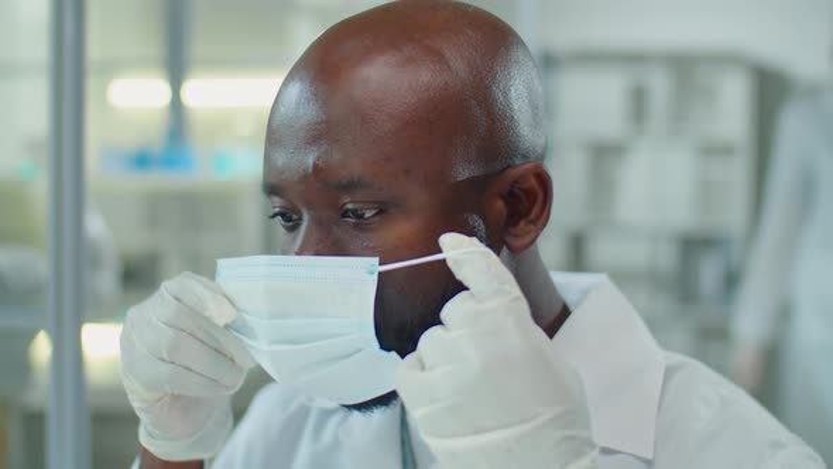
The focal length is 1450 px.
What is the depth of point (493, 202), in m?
0.888
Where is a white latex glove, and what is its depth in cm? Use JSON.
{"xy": [182, 367], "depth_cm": 88.8}
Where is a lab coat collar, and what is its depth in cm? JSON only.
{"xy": [612, 362], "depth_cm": 95.1}
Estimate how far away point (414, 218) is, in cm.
86.2
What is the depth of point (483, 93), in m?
0.871
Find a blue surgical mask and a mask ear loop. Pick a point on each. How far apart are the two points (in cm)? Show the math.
Blue surgical mask: at (312, 322), depth ≈ 86.6 cm
Mask ear loop: at (427, 259), depth ≈ 84.6 cm
Gap in the image plane ≈ 7.8 cm
Depth gap = 86.6 - 84.6 = 2.0 cm
Total distance = sqrt(gap in the image plane^2 + depth gap^2) = sqrt(7.8^2 + 2.0^2) = 8.1 cm
